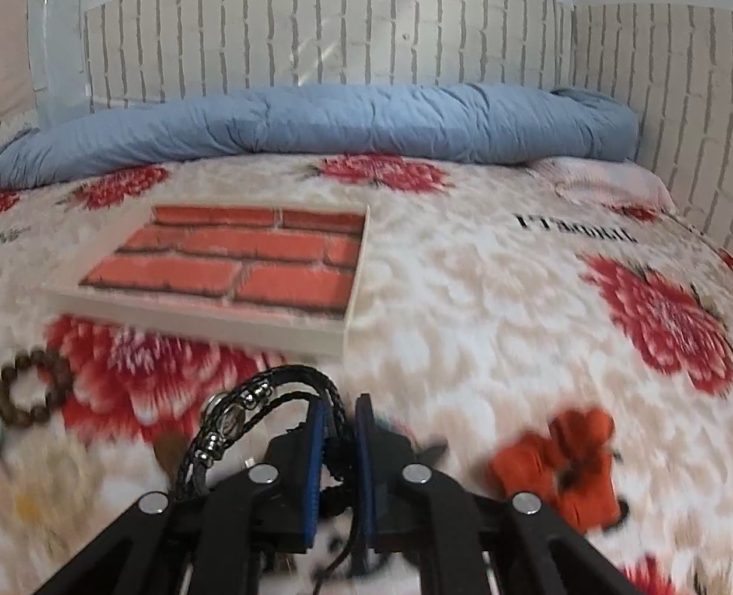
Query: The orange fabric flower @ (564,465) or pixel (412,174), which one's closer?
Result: orange fabric flower @ (564,465)
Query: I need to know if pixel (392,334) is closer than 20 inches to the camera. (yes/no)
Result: yes
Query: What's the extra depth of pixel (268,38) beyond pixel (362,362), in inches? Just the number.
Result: 26.3
